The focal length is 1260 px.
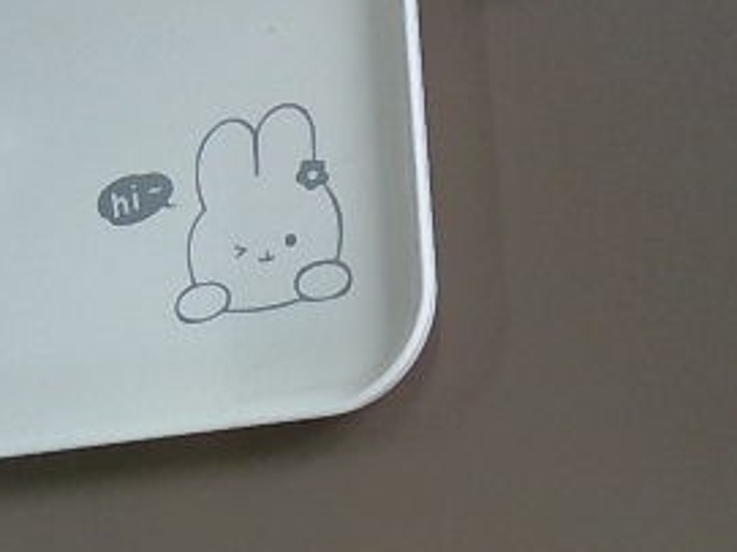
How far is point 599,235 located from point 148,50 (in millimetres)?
166

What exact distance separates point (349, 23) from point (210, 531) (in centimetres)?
15.8

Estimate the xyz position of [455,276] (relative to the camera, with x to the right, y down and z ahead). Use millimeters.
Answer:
(25, 0, 354)

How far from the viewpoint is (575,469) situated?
327mm

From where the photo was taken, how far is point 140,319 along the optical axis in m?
0.396

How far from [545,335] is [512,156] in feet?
0.172

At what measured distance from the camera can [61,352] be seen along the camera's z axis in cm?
40.7

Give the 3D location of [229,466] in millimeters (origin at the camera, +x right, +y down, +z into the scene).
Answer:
(-41, 57, 373)

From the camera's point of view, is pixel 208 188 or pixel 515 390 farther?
pixel 208 188

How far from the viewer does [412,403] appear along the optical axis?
0.352 m

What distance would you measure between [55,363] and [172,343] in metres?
0.044

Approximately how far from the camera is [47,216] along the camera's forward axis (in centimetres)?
42.1

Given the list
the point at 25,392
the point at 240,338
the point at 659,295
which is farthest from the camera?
the point at 25,392

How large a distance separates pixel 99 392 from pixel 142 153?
78 mm

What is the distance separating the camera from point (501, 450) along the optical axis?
337mm

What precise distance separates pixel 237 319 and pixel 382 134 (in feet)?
0.230

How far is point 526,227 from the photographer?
1.141 ft

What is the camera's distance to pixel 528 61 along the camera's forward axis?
1.175 ft

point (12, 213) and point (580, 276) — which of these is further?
point (12, 213)

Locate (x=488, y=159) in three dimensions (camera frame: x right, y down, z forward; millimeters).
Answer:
(34, -33, 357)

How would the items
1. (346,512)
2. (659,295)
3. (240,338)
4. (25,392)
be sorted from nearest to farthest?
(659,295) → (346,512) → (240,338) → (25,392)

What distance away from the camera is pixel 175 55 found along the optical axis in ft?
1.349

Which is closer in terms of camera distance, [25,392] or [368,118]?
[368,118]
